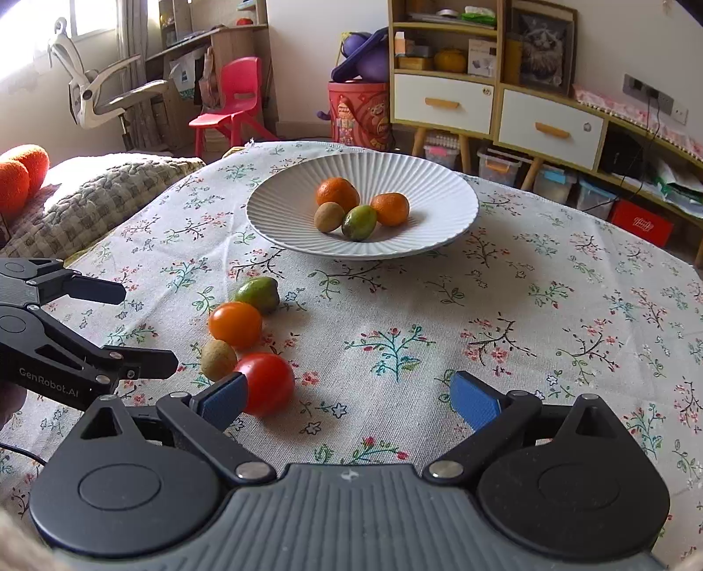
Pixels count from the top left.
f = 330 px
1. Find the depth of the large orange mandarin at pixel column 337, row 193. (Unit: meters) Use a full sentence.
The large orange mandarin at pixel column 337, row 193 sits 0.287 meters from the camera.
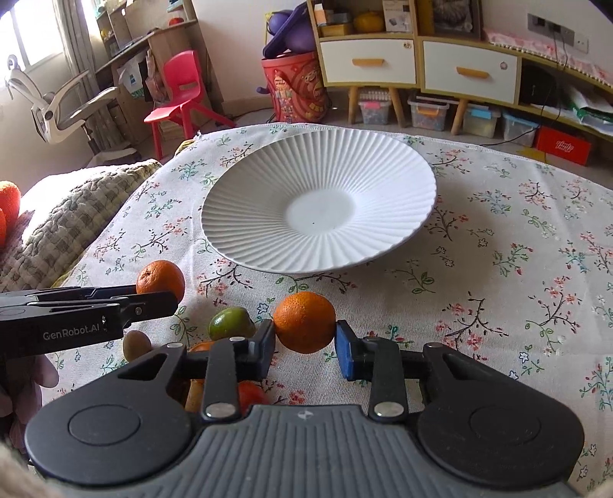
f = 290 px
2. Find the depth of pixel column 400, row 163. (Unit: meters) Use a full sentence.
Pixel column 400, row 163 sits 0.251 meters from the camera.
